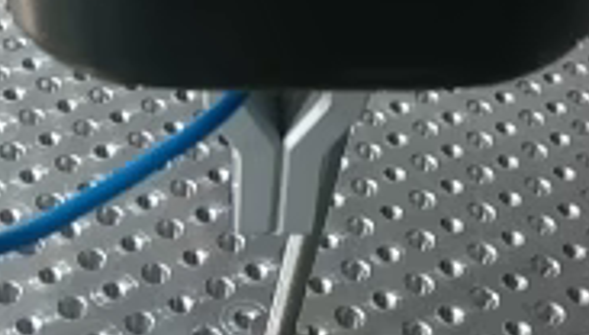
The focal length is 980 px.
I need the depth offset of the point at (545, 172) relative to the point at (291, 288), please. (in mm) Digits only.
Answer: 107
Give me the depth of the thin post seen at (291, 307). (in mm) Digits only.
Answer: 261
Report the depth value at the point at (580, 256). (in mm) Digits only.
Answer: 333
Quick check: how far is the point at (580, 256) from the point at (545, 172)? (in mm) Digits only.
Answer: 40
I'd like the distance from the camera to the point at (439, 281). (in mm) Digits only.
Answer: 312
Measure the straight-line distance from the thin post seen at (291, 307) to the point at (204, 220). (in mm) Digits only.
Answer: 68
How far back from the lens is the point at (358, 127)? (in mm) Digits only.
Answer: 365
